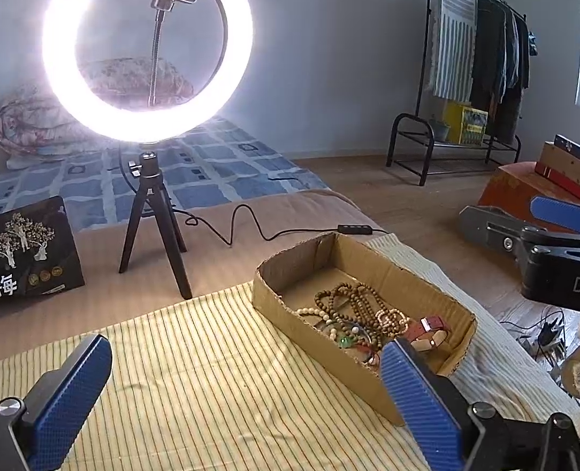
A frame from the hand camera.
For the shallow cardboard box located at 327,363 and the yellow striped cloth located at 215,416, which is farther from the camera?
The shallow cardboard box

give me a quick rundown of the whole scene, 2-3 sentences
An open cardboard box holding beaded jewellery and a reddish strap sits on a striped cloth, with a lit ring light on a small tripod behind it. A black item with a pale tree print lies at the left, and gripper fingers with blue pads show at the edges. The background has a bed with a blue patterned cover and a clothes rack with hanging garments.

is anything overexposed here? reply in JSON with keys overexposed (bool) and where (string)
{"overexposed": true, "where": "the ring light at the upper left"}

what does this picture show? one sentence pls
A bedroom seen from a gripper-mounted camera, with a box of jewellery on a cloth-covered surface and a ring light on a tripod nearby.

